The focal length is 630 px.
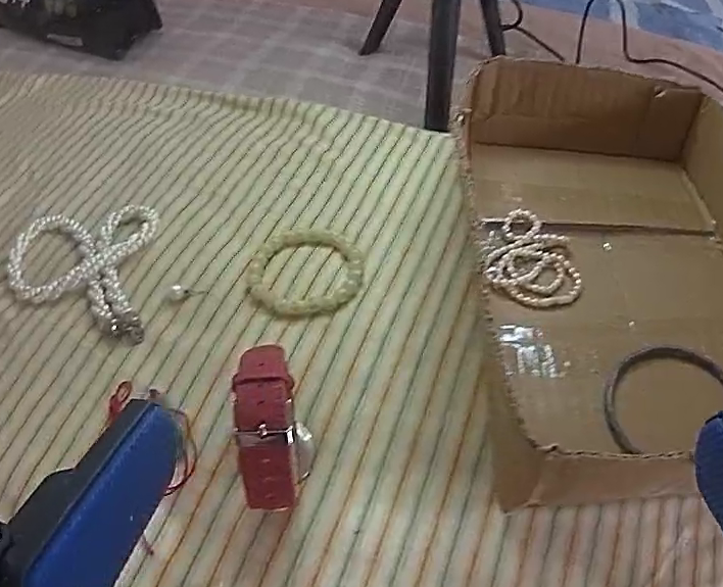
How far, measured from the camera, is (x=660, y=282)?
32.0 centimetres

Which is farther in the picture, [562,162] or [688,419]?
[562,162]

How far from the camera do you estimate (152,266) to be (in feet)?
1.071

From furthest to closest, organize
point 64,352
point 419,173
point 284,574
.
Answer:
point 419,173 > point 64,352 > point 284,574

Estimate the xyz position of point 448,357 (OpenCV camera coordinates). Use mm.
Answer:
(41, 31, 293)

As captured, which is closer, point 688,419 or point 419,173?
point 688,419

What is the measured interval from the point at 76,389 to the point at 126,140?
196 millimetres

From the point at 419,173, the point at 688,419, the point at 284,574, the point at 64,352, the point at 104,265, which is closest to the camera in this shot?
the point at 284,574

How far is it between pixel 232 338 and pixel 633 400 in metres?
0.191

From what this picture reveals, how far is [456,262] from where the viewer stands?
33.5 centimetres

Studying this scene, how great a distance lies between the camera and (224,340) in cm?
29.7

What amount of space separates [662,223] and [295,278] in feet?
0.724

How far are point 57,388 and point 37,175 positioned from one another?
0.572 feet

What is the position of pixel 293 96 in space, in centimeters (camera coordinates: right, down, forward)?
(-5.1, -14.2, 44.1)

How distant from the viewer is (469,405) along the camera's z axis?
277 mm

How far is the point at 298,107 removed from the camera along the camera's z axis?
41.8 centimetres

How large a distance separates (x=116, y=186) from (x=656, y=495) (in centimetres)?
34.2

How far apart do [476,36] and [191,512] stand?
1.505 feet

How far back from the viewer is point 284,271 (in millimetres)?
328

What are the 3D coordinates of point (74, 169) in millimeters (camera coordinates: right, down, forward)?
(-192, -76, 379)

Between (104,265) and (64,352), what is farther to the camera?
(104,265)

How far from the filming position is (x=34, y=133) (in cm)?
40.4

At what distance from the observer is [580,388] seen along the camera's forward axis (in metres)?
0.274
